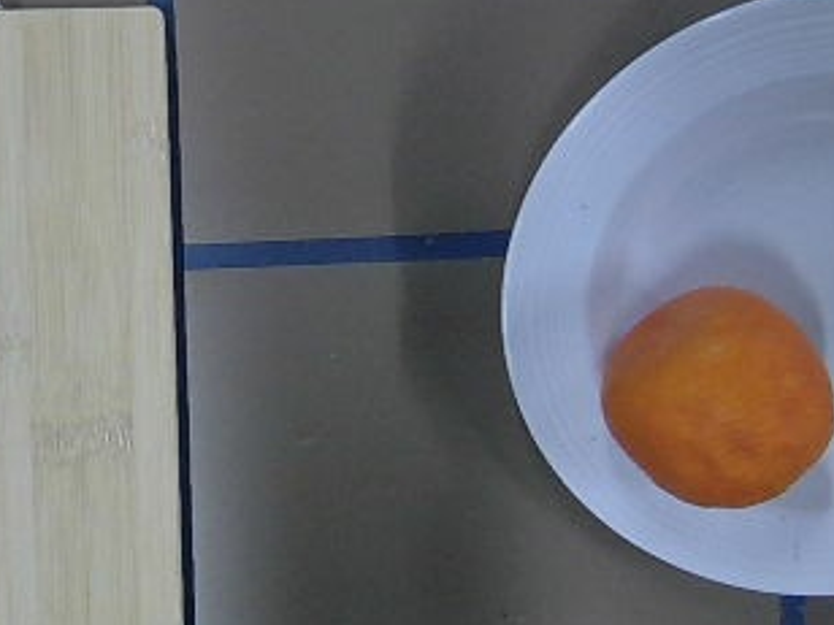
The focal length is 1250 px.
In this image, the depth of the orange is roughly 17 inches.
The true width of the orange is 3 inches.
